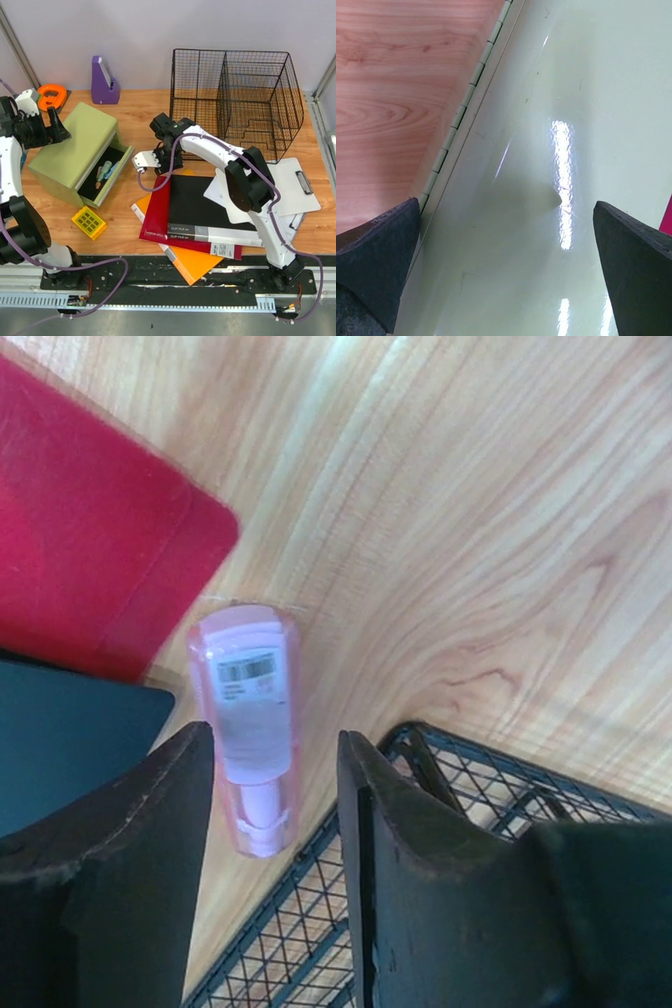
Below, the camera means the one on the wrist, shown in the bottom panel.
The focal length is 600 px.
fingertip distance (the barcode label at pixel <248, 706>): 1.0 centimeters.
